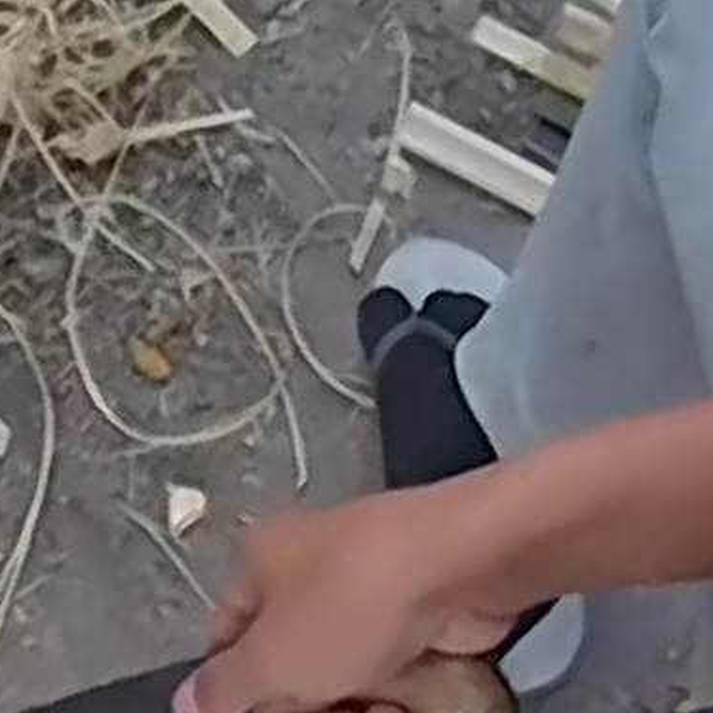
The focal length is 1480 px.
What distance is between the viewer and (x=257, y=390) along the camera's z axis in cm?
87.0

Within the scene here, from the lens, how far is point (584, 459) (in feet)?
1.44

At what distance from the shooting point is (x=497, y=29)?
2.841 ft

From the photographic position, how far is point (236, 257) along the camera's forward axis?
2.918 ft

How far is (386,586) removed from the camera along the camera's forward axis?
0.46 meters

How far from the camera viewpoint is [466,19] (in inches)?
36.03

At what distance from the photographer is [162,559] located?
2.801 feet

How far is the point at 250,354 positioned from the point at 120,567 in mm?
141

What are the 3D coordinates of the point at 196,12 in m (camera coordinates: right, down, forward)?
(-0.100, -0.217, 0.935)

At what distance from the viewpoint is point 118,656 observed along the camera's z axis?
84.4 centimetres

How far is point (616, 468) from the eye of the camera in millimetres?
438

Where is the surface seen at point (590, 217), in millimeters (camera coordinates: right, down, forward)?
(97, -58, 608)

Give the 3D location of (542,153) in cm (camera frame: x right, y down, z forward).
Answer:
(11.1, -12.1, 86.9)

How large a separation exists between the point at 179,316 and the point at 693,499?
1.628 ft
